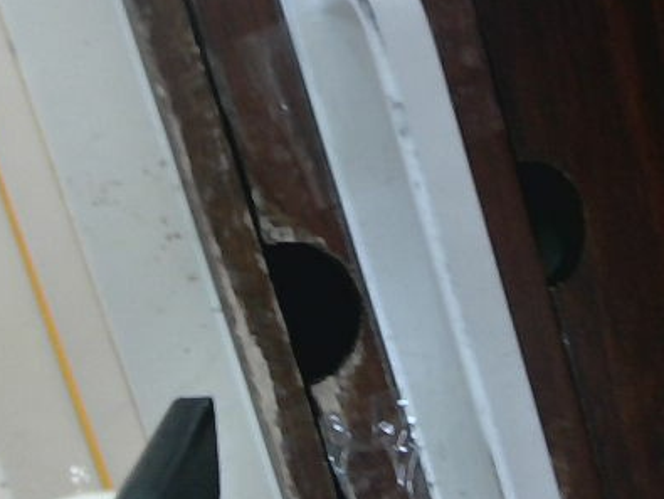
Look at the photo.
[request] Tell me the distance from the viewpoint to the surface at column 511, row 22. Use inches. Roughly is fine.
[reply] That's 9 in.
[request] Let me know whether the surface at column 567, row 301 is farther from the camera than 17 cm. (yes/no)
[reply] yes
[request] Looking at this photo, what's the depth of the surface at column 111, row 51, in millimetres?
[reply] Around 196 mm.
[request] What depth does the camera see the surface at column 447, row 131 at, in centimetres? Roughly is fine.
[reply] Close to 18 cm.
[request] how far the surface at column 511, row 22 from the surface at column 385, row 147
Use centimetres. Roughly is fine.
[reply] About 6 cm.
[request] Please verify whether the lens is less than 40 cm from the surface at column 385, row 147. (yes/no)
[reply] yes
